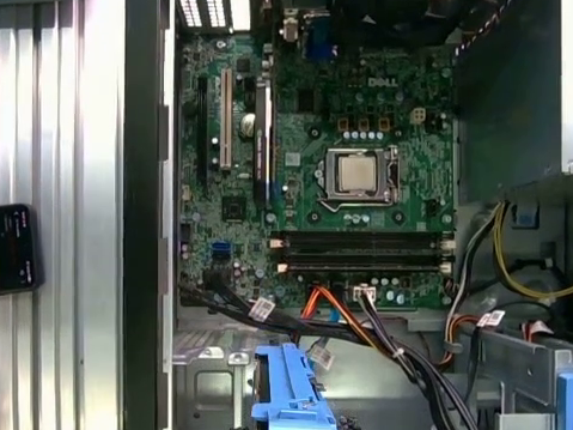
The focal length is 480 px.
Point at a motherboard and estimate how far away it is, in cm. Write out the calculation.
Position in the image: (316, 158)
Edge pixels: (181, 169), (453, 175)
Size in pixels = √((453 - 181)² + (175 - 169)²) = 272 px
Physical size ≈ 24.4 cm
Distance from the camera = focal length · physical size / size in pixels = 480 · 24.4 / 272 = 43.1 cm
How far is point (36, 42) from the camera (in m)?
0.44
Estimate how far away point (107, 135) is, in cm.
43.6
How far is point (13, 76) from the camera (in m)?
0.44
